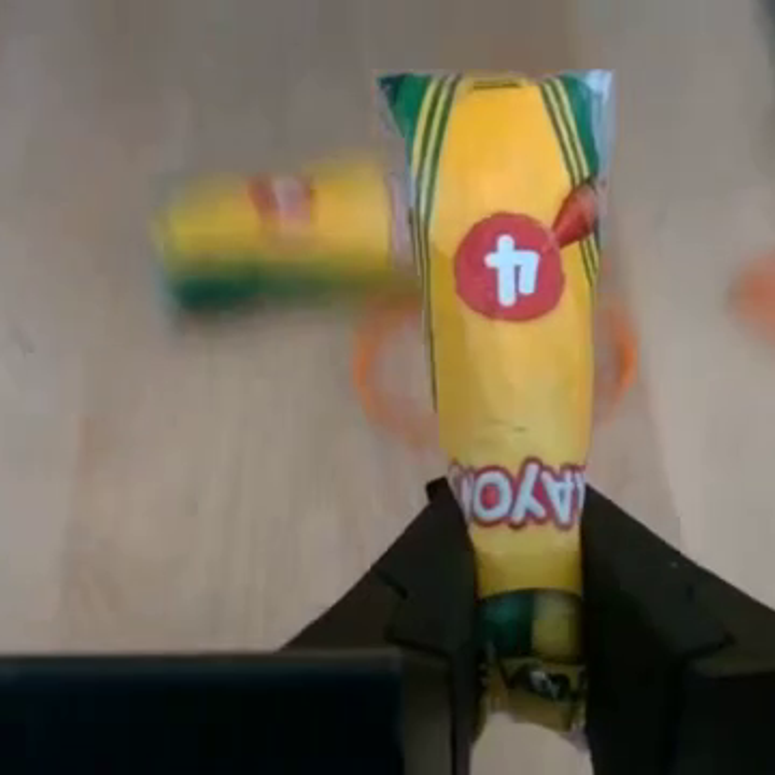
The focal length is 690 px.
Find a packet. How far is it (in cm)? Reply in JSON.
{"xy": [504, 132], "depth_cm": 9.2}
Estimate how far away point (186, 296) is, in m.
0.177
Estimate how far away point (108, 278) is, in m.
0.182
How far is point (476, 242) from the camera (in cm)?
8.9
